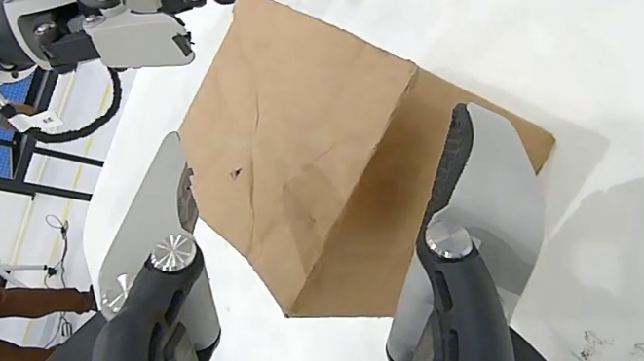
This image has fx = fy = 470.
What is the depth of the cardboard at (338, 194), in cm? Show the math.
Real size ≈ 7.9 cm
Opposite edges: (284, 311), (402, 59)
Size in pixels = √((402 − 284)² + (311 − 59)²) = 278 px
Depth = focal length × real size / size in pixels = 470 × 7.9 / 278 = 13.4 cm
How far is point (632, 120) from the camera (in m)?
0.145
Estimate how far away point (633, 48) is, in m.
0.150
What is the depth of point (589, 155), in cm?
15.3
